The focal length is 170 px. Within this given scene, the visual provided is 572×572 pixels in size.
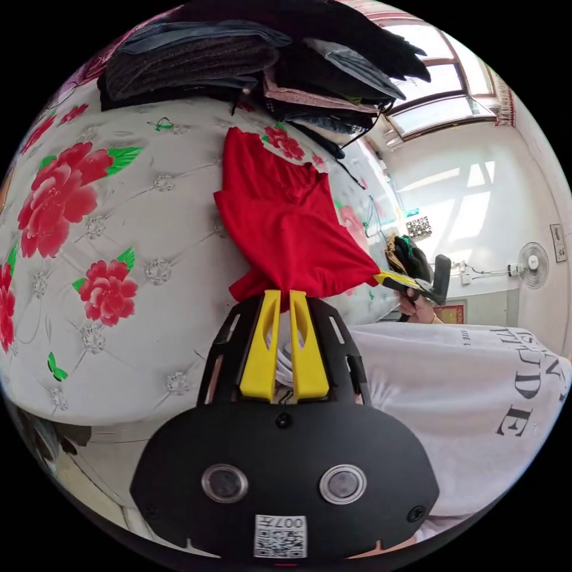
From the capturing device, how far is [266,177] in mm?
294

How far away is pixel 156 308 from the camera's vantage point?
0.561ft

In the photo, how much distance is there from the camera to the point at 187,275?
0.673ft

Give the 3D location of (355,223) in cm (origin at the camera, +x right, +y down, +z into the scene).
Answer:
(25.5, -25.3, 57.2)

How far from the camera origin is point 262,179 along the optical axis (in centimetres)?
29.0

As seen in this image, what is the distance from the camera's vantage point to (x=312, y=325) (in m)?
0.093

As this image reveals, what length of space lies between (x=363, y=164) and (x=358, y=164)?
155 millimetres

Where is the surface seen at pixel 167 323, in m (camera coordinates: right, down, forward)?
(-0.152, 0.041, 0.177)

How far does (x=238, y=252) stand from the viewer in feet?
0.852

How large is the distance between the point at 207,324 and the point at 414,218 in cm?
230.6

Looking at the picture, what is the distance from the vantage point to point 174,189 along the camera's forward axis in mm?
193

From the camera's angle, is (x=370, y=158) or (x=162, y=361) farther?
(x=370, y=158)

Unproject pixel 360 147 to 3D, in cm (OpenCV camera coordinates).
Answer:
(62.3, -123.0, 104.1)

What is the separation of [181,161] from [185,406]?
0.378m

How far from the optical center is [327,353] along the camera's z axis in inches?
2.95

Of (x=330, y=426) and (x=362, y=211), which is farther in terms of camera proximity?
(x=362, y=211)

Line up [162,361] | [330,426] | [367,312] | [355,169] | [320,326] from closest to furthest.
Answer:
[330,426], [320,326], [162,361], [367,312], [355,169]

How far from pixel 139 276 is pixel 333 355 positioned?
23.0 centimetres

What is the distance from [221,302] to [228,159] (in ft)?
0.864

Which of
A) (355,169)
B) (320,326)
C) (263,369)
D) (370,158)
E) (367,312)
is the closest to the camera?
(263,369)

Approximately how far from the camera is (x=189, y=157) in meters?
0.205

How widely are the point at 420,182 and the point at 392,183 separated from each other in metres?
0.384

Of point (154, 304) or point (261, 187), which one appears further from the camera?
point (261, 187)
